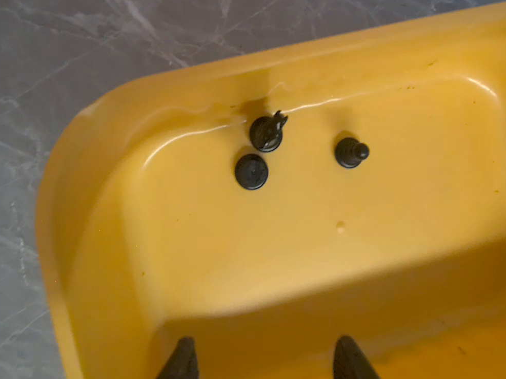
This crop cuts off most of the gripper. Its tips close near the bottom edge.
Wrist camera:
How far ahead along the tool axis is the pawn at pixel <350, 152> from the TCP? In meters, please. 0.106 m
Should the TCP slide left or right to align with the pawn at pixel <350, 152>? right
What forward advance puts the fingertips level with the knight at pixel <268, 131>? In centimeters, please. 10.4 cm
